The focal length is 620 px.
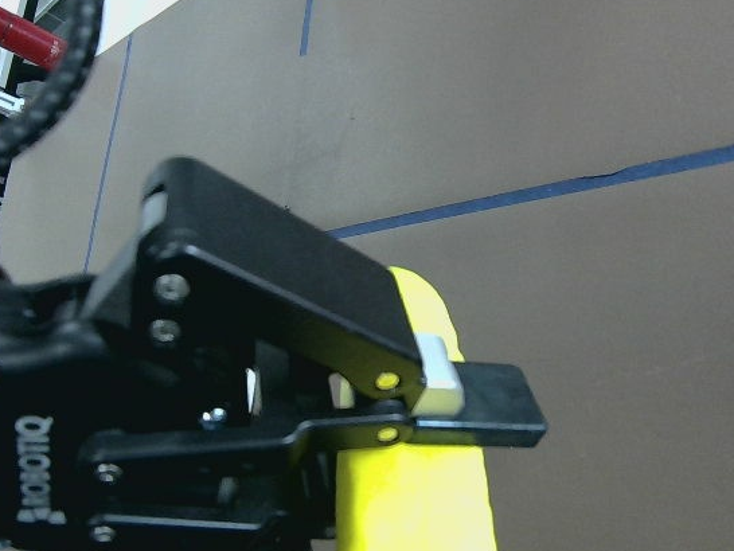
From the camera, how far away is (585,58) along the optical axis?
423 millimetres

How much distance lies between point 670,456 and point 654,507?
28mm

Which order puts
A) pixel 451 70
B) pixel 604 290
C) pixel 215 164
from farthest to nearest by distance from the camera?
1. pixel 215 164
2. pixel 451 70
3. pixel 604 290

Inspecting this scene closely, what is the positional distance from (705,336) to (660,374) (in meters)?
0.030

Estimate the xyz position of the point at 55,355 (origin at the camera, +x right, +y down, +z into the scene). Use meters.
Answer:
(-0.060, 0.015, 0.118)

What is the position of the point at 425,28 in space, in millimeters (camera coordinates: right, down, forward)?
(49, -209, 529)

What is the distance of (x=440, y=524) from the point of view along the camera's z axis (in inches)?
5.03

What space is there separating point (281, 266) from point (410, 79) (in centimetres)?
44.1

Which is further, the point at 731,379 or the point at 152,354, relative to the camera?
the point at 731,379

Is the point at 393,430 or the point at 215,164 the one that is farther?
the point at 215,164

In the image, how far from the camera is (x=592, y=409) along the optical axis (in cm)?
36.5

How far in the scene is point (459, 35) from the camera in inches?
19.78

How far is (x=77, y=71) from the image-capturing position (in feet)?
0.356

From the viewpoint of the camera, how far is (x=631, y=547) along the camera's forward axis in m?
0.334

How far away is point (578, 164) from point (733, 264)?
0.371ft

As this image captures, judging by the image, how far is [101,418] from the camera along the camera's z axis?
125 mm

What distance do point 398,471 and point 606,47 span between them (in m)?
0.372

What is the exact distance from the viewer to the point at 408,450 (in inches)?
5.39

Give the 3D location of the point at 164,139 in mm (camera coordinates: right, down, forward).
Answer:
(-257, -174, 784)

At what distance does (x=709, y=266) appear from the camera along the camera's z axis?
0.343 meters

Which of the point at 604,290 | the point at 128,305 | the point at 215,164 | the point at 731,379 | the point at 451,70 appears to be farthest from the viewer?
the point at 215,164

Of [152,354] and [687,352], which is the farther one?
[687,352]

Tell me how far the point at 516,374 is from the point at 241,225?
0.251 ft
